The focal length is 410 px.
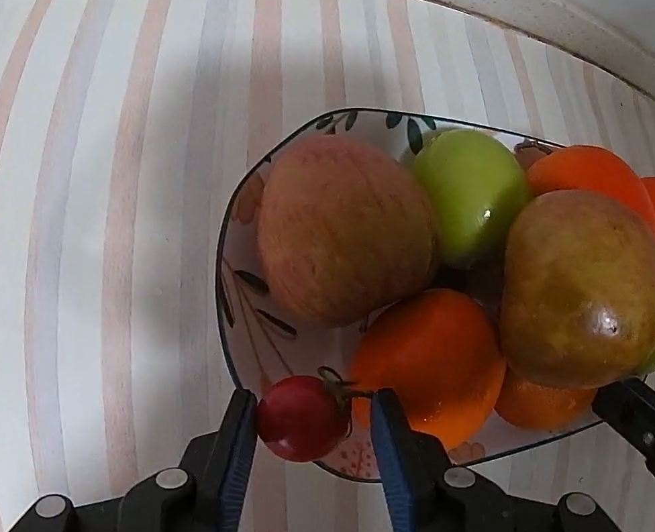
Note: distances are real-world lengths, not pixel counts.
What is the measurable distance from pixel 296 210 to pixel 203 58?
12.6 centimetres

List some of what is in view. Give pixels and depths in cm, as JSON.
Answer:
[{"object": "small red cherry tomato", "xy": [305, 418], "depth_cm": 10.6}, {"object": "patterned bowl", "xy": [241, 213], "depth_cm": 15.1}, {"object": "striped mat", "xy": [7, 240], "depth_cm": 14.7}]

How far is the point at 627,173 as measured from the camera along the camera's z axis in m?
0.148

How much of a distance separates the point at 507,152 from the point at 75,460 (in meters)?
0.227

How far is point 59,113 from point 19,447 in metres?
0.161

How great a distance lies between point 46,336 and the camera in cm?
14.6

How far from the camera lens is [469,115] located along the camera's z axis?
8.76 inches

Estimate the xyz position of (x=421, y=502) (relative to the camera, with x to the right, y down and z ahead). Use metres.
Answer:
(0.018, 0.044, 0.066)

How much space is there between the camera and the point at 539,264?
4.16 inches

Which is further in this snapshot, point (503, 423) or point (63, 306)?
point (503, 423)

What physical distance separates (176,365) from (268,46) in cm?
16.6

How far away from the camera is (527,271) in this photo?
0.109m

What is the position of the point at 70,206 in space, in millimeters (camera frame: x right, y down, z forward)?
(-115, -29, 158)

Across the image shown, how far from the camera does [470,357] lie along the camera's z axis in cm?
12.6

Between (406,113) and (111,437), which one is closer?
(111,437)

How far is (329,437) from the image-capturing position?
109mm

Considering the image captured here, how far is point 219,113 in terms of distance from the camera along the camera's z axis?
184mm

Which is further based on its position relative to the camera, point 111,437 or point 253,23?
point 253,23
